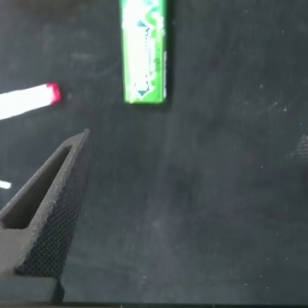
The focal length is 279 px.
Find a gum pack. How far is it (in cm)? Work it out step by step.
Position in the image: (145, 52)
Edge pixels: (122, 52), (167, 52)
Apparent size = 167 - 122 = 45 px
True size ≈ 3.0 cm
Depth = focal length * true size / apparent size = 279 * 3.0 / 45 = 18.6 cm
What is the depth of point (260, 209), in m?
0.246
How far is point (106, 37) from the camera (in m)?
0.202
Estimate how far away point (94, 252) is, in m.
0.269
